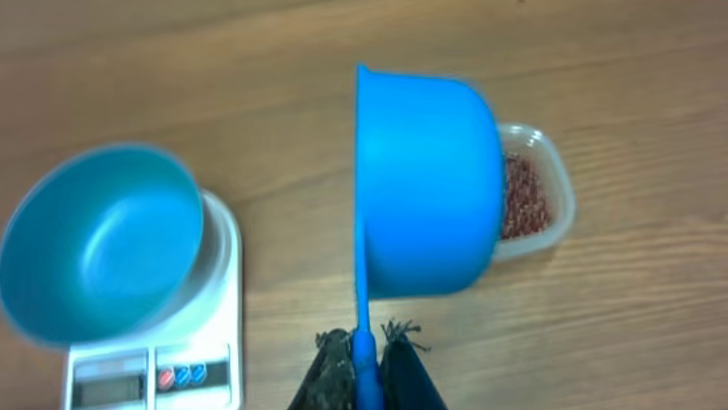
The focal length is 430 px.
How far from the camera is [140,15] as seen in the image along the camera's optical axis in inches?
23.21

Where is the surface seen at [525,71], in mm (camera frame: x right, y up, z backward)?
(191, 157, -492)

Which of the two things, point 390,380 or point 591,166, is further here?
point 591,166

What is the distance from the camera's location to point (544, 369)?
1.208 ft

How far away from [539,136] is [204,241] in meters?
0.300

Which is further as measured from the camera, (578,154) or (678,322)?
(578,154)

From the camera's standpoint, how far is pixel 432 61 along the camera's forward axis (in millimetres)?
512

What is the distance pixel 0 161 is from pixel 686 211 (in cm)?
75.8

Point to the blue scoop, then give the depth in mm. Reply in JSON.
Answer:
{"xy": [421, 186], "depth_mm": 99}

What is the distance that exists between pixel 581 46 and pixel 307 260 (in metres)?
0.408

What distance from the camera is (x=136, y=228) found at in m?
0.416

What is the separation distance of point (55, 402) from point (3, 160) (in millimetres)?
298

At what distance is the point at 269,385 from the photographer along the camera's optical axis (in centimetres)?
38.7

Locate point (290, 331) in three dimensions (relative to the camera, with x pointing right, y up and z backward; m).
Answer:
(-0.068, -0.118, -0.403)

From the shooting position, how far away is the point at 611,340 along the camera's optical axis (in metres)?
0.371

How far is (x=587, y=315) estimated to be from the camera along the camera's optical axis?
38.2 cm

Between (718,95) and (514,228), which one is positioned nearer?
(514,228)

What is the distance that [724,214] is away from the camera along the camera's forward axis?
1.321 ft
